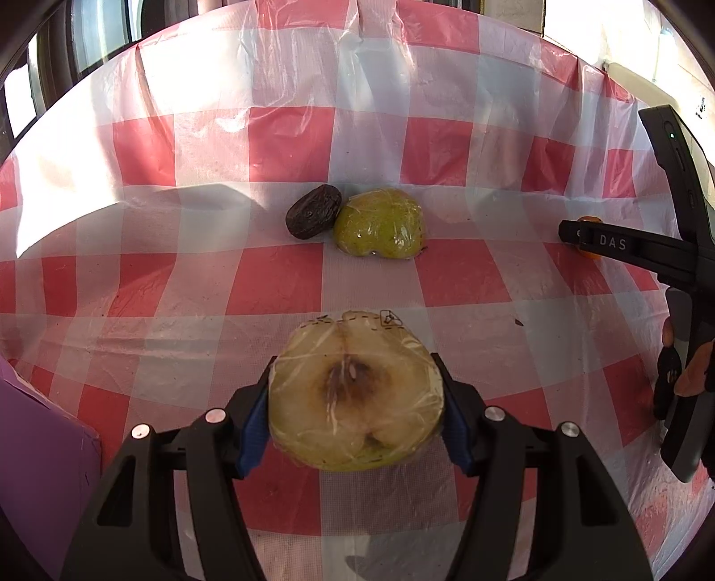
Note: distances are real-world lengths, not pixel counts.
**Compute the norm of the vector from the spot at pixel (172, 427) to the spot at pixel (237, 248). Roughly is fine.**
Roughly 125 mm.

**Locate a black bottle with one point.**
Not in view.

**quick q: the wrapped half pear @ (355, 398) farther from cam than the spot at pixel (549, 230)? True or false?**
False.

